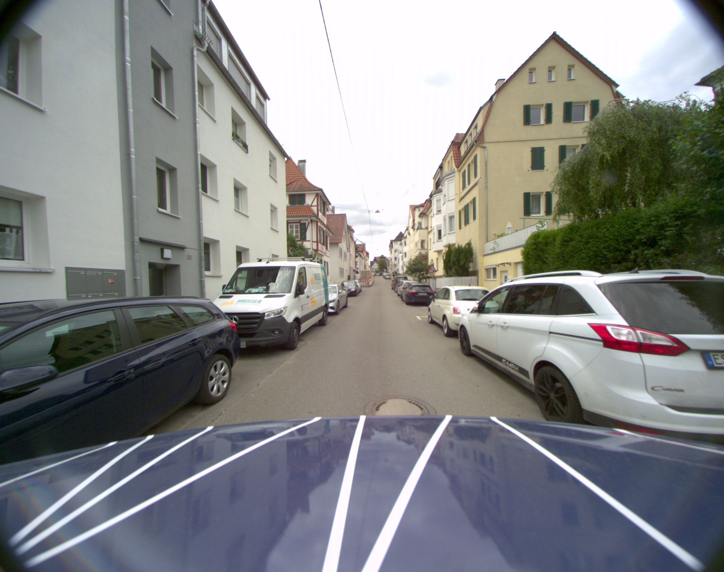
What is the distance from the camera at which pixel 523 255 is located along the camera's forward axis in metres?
11.6

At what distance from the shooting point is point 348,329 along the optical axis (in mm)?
9025

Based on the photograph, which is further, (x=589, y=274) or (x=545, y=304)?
(x=589, y=274)

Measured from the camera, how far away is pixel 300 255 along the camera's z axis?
1738cm

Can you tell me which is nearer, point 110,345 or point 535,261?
point 110,345

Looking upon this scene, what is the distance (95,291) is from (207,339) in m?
3.66

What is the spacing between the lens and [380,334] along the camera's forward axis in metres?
8.20

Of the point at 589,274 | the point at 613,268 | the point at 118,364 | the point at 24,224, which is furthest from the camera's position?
the point at 589,274

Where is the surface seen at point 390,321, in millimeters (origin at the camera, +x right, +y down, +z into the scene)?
(1111, 1361, 10597)

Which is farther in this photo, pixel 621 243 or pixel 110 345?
pixel 621 243

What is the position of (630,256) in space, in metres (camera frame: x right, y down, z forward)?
(7.32, -0.89, 6.97)

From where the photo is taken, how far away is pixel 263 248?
12623 millimetres

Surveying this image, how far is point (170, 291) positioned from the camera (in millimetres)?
7210

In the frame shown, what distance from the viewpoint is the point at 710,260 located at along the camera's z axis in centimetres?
553

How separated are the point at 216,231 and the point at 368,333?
20.9ft

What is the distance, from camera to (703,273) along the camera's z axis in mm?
5314

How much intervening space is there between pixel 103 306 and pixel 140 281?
1019 millimetres

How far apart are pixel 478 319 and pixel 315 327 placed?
6.58 m

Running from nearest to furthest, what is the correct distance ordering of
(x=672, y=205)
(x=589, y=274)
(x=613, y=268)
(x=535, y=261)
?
1. (x=672, y=205)
2. (x=613, y=268)
3. (x=589, y=274)
4. (x=535, y=261)

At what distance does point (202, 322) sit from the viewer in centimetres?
361

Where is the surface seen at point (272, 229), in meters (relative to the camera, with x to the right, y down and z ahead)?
(-5.17, -3.37, 14.40)

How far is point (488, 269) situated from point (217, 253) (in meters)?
17.0

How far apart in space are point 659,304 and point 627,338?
510 mm
